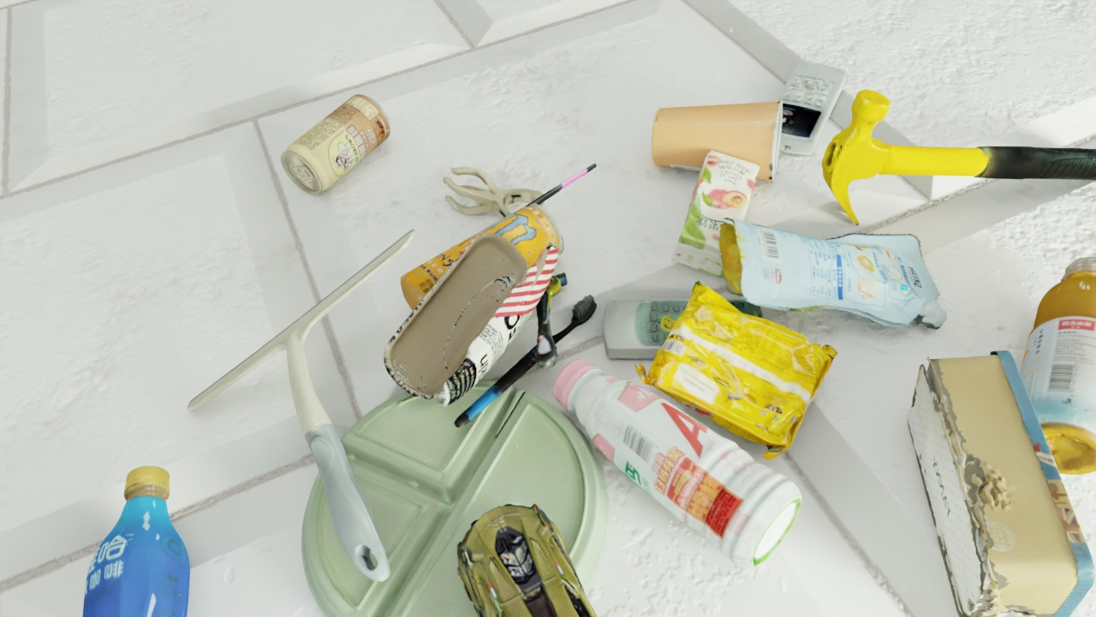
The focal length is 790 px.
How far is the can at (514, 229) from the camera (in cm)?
71.1
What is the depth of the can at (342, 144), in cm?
85.0
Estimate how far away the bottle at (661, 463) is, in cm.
57.3
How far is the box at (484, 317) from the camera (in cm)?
62.9
